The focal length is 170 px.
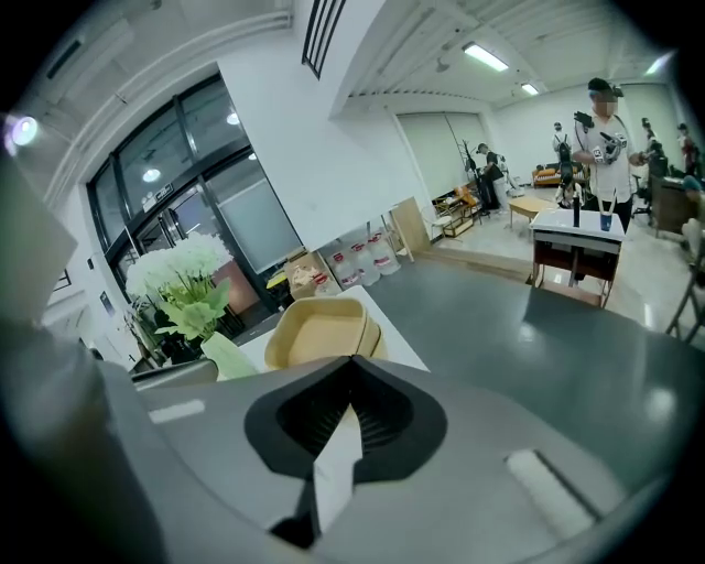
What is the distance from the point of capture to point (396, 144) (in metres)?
2.37

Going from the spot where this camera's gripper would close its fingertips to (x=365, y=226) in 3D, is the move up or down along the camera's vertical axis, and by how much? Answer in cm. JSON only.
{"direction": "up", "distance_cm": 71.7}

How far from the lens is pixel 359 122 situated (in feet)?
6.91

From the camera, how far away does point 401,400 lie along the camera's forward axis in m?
0.06

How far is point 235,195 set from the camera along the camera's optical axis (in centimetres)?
210.6

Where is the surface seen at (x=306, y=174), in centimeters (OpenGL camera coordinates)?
(-66.1, 144.2, -212.0)

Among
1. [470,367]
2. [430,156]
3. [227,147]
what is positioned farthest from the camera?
[430,156]

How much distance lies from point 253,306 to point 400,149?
366.0 centimetres

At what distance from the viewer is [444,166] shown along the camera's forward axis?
9.304 feet

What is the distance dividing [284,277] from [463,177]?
4171 mm

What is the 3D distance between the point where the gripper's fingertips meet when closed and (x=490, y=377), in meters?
1.01

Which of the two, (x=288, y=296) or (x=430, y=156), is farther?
(x=430, y=156)

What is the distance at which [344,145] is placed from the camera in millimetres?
2144

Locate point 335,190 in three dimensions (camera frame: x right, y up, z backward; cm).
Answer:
(-26.1, 125.6, -227.7)

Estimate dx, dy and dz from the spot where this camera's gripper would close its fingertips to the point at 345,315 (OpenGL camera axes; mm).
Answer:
(-5, -7, -142)

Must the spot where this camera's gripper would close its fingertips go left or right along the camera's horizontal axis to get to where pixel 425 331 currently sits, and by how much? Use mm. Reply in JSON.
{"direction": "right", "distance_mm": 538}

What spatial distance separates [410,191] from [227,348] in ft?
10.15

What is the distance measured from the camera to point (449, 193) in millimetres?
2991

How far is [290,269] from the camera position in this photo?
79.65 inches

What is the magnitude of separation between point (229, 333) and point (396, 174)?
3.94 metres

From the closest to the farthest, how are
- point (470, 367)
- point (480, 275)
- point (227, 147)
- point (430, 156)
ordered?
point (470, 367) → point (480, 275) → point (227, 147) → point (430, 156)

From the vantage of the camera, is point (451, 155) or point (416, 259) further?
point (451, 155)

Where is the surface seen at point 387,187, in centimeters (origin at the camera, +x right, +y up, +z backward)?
(54.5, 141.7, -247.7)

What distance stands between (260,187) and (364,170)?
1616 mm

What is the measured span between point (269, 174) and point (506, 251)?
11.058 ft

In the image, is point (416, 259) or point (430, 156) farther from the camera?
point (430, 156)

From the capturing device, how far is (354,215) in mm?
2430
